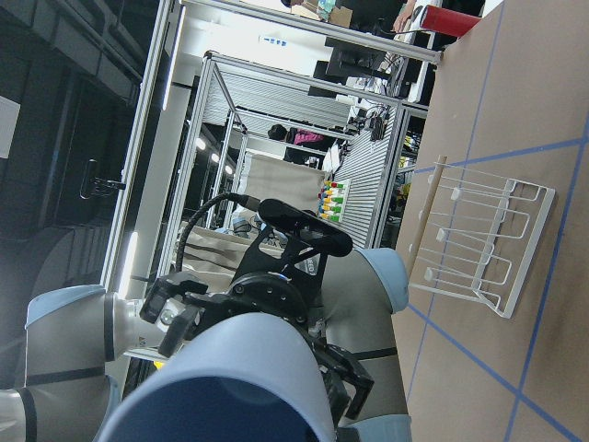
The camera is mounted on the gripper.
pixel [460, 58] minus pixel [356, 343] depth (centimetres): 76.4
farther from lens, pixel [394, 154] or pixel [396, 260]: pixel [394, 154]
pixel [463, 19] depth (from camera) (centimetres): 123.8
proximity winner pixel [440, 307] vs pixel [554, 136]: pixel [554, 136]
